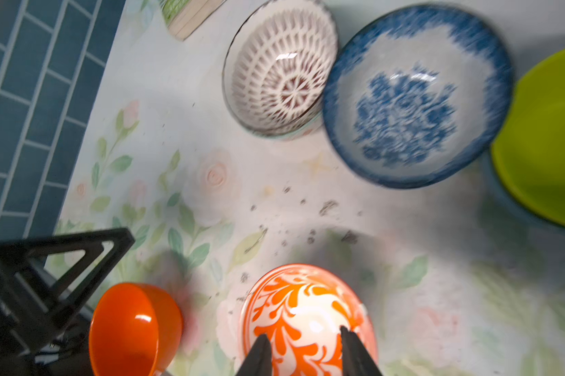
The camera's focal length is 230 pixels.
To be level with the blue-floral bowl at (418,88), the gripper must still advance 15 cm.
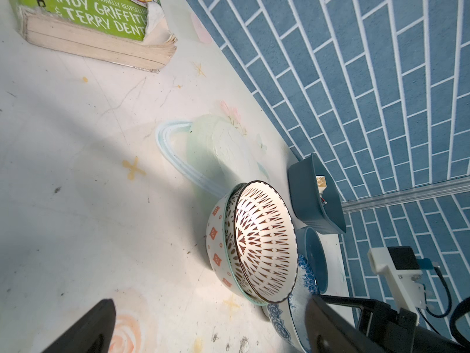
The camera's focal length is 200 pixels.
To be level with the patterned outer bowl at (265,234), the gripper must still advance 14 cm.
